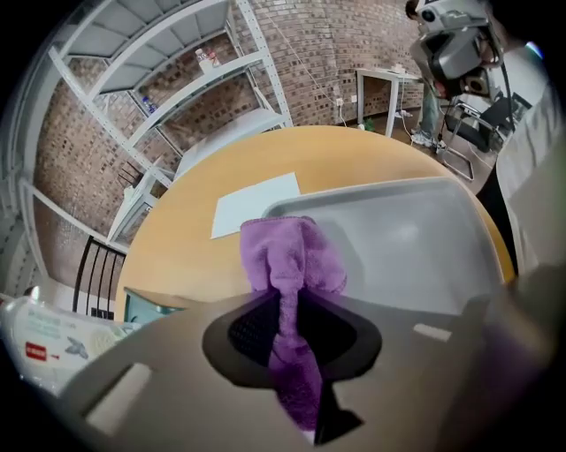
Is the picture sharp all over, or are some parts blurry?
Blurry near the bottom edges
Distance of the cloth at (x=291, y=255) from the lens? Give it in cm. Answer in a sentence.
The depth of the cloth at (x=291, y=255) is 10 cm.
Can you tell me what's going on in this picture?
A gripper is at a purple cloth beside a grey tray on a round wooden table, in a room with brick walls and metal shelves.
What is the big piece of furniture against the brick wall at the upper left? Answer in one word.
Shelf
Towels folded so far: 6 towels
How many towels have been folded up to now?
6 towels
